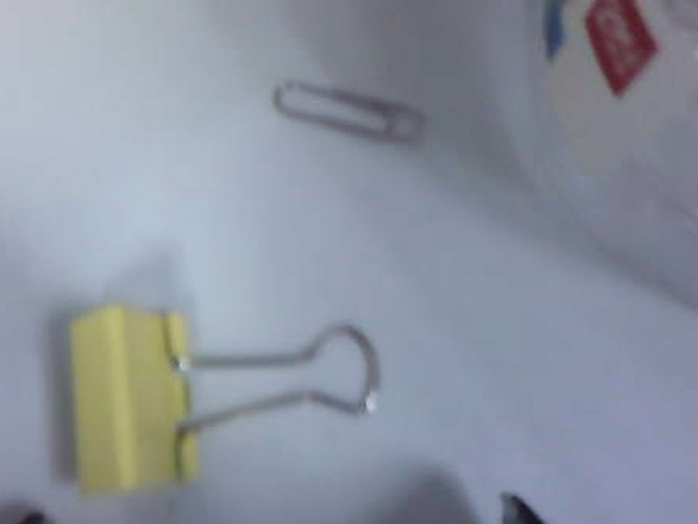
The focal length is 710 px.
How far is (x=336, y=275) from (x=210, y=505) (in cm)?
4.2

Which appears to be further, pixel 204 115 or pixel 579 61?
pixel 204 115

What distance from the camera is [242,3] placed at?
0.448 feet

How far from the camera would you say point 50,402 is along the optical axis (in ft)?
0.375

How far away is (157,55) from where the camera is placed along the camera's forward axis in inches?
5.22

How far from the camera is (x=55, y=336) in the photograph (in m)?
0.117

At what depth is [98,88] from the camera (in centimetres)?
13.0

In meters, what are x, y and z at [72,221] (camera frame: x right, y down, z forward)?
(-0.048, -0.007, 0.123)

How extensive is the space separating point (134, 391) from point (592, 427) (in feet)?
0.237

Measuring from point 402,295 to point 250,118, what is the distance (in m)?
0.043

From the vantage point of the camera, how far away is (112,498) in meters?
0.111

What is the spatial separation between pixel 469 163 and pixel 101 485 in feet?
0.263

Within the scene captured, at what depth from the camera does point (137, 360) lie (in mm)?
107

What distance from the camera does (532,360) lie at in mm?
120

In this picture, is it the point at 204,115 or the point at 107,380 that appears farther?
the point at 204,115

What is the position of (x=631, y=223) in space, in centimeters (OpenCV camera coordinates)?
(5.0, -0.7, 12.7)

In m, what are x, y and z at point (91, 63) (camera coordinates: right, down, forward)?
(-0.048, -0.037, 0.131)

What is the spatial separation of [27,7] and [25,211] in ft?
0.136

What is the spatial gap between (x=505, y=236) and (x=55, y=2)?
95mm

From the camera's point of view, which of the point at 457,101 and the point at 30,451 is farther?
the point at 457,101

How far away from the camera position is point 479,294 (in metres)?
0.122
